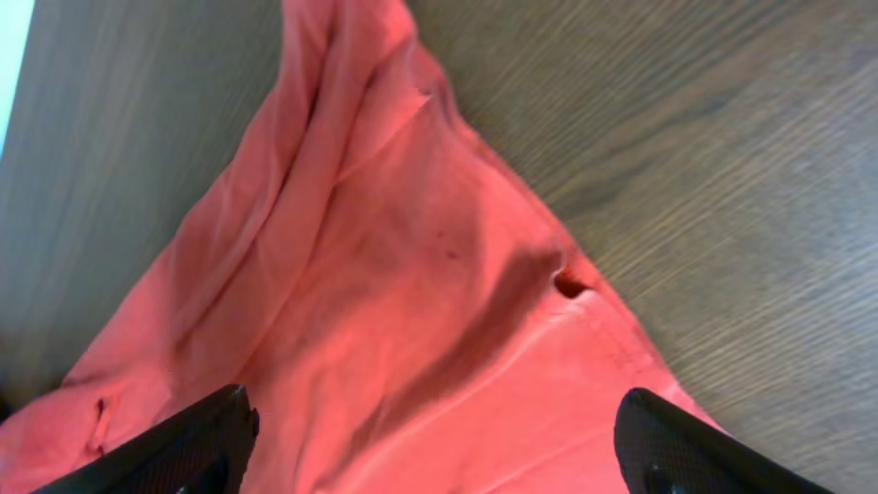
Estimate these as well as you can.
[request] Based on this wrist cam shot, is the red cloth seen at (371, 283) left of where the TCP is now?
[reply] yes
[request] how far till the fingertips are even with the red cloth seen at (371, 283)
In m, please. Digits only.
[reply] 0.150
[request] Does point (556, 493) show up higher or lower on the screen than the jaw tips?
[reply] lower
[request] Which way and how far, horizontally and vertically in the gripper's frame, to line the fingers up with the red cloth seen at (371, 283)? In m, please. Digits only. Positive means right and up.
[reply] (-0.037, -0.054)
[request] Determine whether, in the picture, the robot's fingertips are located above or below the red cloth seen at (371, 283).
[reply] below
